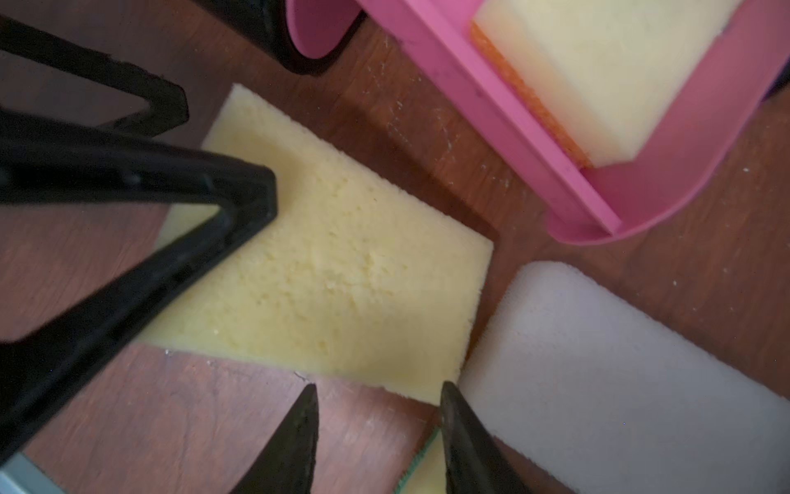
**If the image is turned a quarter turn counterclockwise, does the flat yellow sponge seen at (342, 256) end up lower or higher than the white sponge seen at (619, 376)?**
lower

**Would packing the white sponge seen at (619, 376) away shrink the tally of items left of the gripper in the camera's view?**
no

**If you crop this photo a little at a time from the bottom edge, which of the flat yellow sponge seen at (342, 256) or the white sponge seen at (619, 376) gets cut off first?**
the white sponge

